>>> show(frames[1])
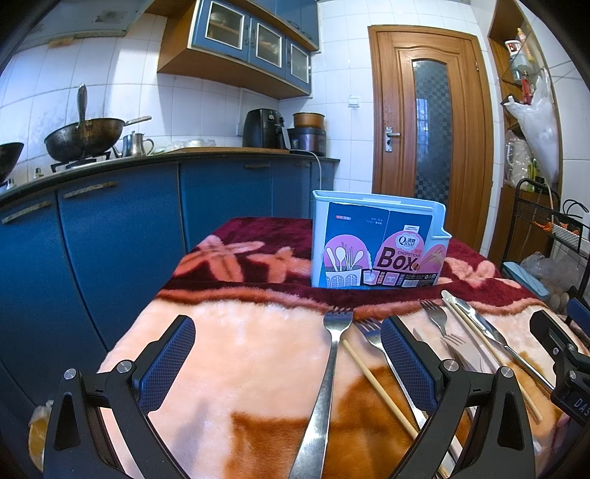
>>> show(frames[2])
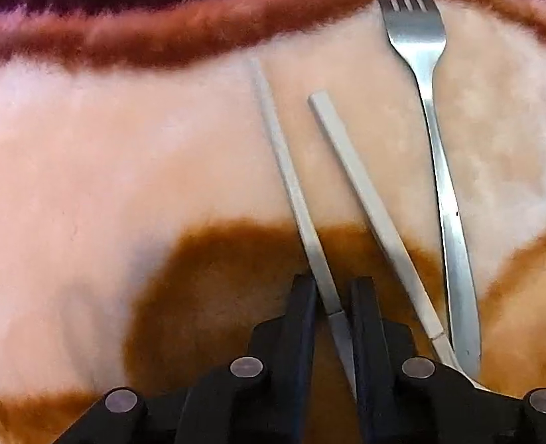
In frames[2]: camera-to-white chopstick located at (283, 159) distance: 0.13 m
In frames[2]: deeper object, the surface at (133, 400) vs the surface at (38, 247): the surface at (38, 247)
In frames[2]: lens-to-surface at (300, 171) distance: 0.13 m
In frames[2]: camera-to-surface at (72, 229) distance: 0.13 m
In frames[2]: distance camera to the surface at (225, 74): 0.13 m
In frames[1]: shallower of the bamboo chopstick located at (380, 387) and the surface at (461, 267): the bamboo chopstick located at (380, 387)
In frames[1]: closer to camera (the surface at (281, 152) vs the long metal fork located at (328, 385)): the long metal fork located at (328, 385)
